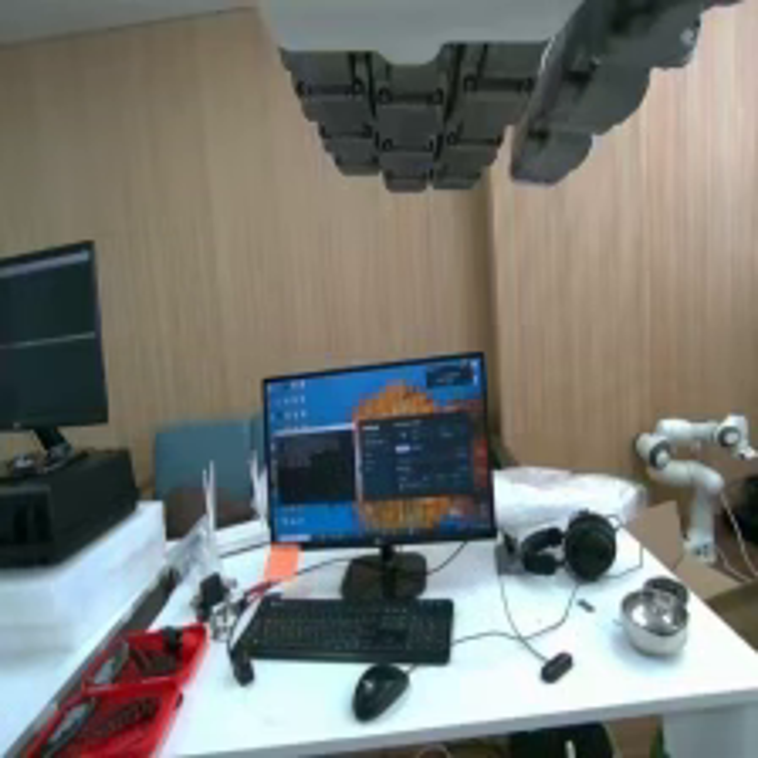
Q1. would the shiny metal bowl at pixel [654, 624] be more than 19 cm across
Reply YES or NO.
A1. NO

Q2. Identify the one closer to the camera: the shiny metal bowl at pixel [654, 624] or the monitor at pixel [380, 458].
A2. That would be the shiny metal bowl.

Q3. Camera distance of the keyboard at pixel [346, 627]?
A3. Looks like 0.96 m.

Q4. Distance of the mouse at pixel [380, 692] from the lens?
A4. It's about 0.77 m away.

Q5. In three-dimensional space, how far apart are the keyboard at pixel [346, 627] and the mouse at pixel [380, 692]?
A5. roughly 0.20 m

